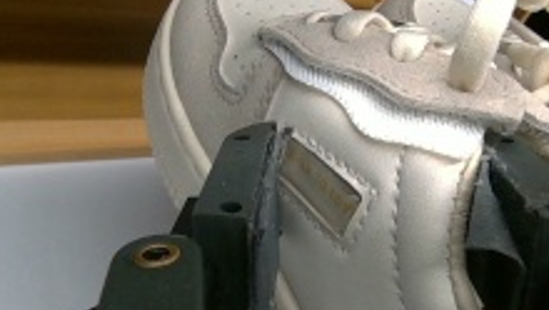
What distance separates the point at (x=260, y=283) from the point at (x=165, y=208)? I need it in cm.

19.8 cm

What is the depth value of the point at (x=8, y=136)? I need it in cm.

25.8 cm

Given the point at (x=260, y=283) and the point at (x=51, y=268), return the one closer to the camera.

the point at (x=260, y=283)

